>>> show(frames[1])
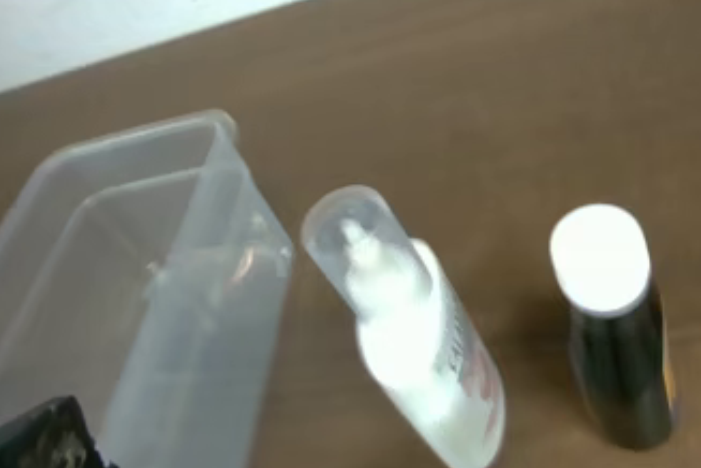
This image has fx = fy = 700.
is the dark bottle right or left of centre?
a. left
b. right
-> b
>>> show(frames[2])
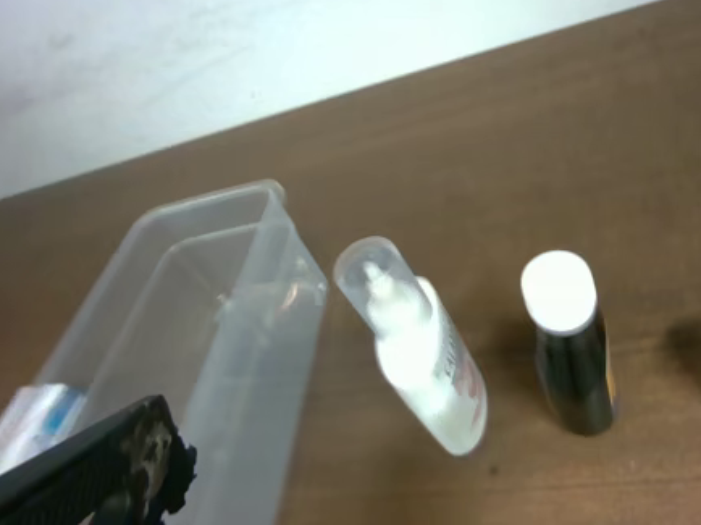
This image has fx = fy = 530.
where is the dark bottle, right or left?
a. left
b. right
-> b
